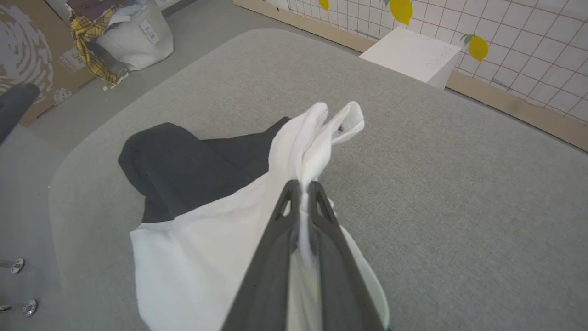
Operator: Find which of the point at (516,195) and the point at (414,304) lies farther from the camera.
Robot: the point at (516,195)
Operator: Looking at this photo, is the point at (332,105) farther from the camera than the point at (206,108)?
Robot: no
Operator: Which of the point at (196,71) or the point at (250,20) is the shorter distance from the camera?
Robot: the point at (196,71)
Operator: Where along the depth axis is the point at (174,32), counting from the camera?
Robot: 55.9 in
